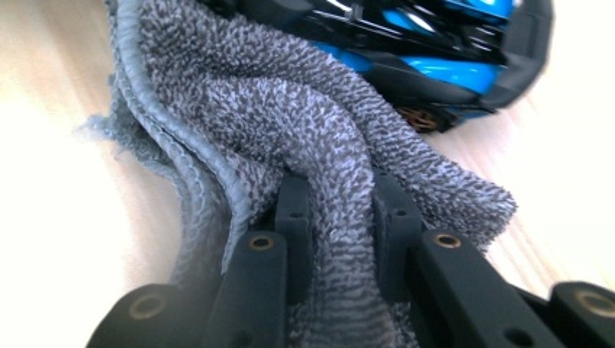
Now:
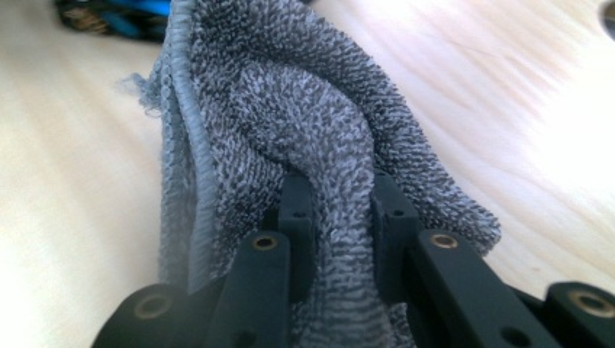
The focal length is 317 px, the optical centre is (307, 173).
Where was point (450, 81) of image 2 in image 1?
out of view
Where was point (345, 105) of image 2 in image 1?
moved
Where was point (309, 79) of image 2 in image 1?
moved
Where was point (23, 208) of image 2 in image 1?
[100, 304]
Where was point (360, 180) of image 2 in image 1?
moved
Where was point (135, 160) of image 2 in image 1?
hidden
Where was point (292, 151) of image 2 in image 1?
moved
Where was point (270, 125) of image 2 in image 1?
moved
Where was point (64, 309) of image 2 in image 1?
out of view
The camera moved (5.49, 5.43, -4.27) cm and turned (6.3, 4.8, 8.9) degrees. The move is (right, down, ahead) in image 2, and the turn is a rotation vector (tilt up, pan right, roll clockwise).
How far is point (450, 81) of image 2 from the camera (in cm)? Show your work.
Match in image 1: out of view, so can't triangulate
Estimated depth ≈ 17.9 cm
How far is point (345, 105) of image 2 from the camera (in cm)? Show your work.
Match in image 1: it moved, so can't triangulate
Estimated depth ≈ 8.1 cm
